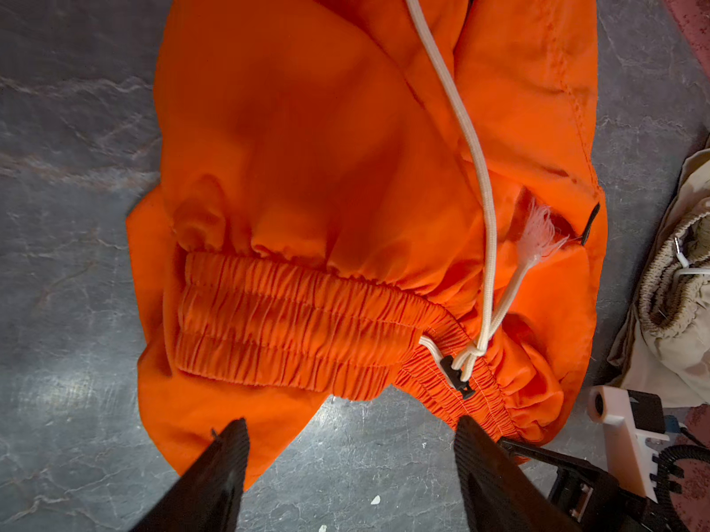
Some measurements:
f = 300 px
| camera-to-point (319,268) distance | 0.140 metres |
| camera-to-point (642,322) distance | 0.343 metres |
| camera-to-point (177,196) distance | 0.135 metres |
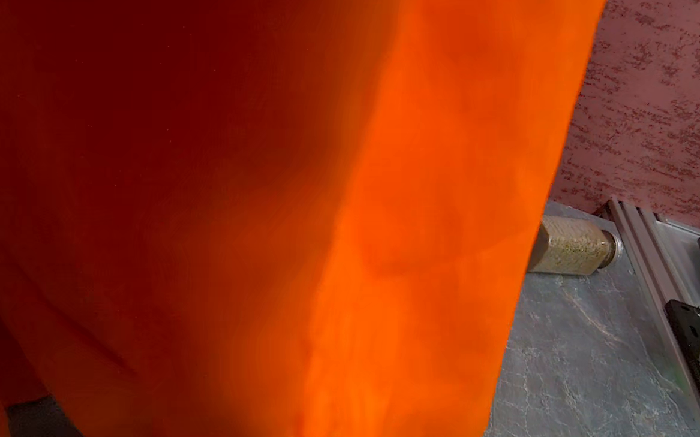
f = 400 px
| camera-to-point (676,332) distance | 0.416 metres |
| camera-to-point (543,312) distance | 0.404 metres |
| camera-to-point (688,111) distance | 0.540 metres |
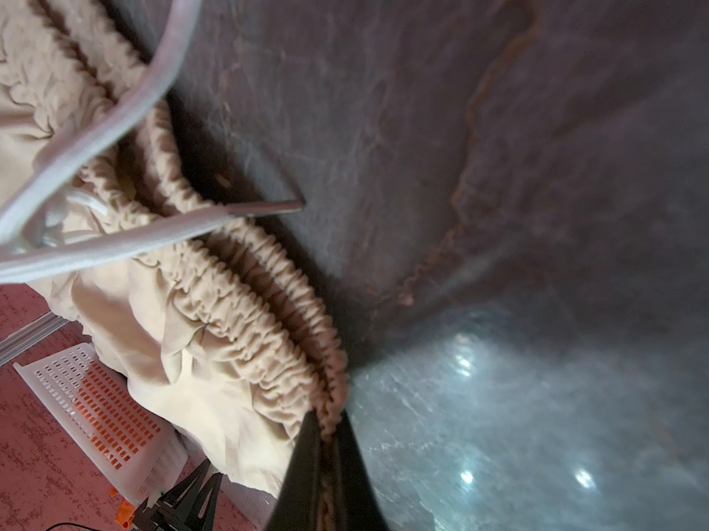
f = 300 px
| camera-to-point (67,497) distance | 0.595 metres |
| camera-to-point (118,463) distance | 0.448 metres |
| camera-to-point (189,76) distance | 0.073 metres |
